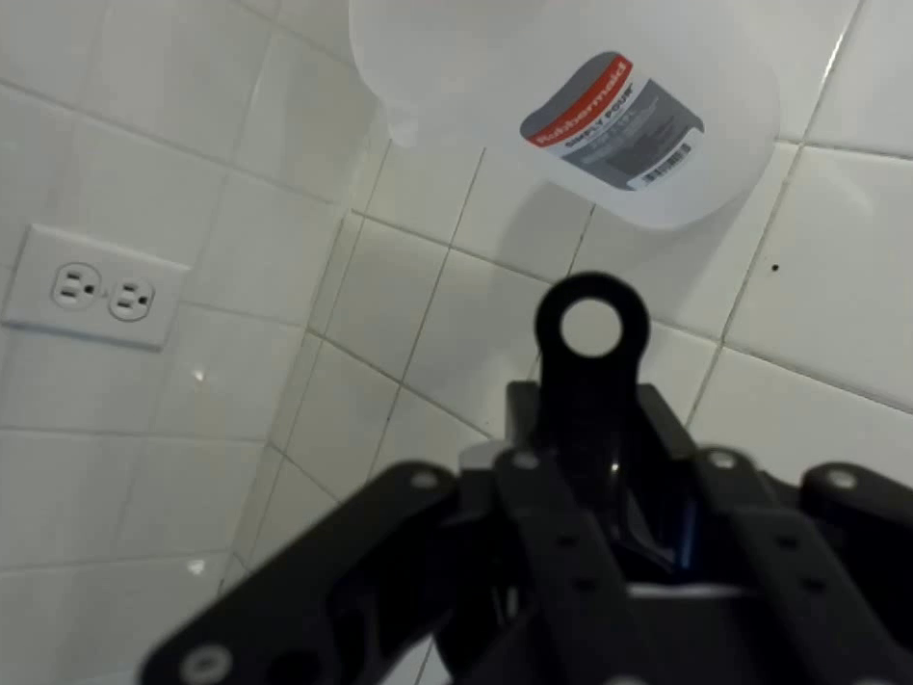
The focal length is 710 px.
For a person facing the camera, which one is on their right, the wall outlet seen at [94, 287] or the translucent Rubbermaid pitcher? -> The wall outlet.
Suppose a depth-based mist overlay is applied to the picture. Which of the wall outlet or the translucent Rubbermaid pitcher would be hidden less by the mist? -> The translucent Rubbermaid pitcher.
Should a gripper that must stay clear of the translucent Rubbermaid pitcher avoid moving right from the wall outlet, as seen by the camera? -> Yes.
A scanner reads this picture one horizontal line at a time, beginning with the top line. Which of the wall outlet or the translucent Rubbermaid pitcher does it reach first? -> The translucent Rubbermaid pitcher.
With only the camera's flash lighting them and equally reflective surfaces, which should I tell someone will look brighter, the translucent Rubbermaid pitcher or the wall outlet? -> The translucent Rubbermaid pitcher.
